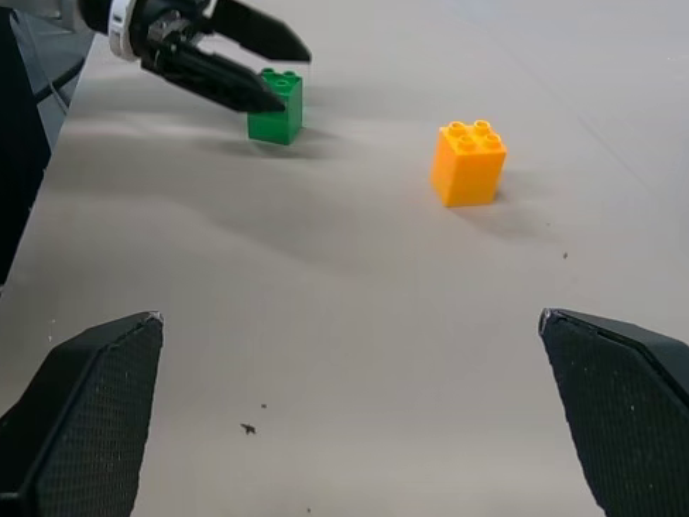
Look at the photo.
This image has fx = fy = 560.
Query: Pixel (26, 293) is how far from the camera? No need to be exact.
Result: It's about 26 cm away.
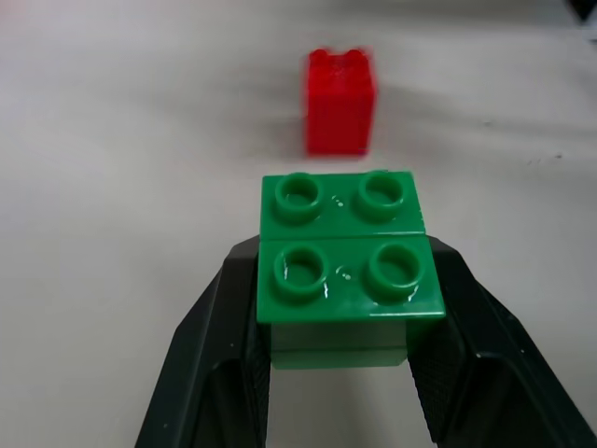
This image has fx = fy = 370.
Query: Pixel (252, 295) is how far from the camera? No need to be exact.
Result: It's about 7 cm away.
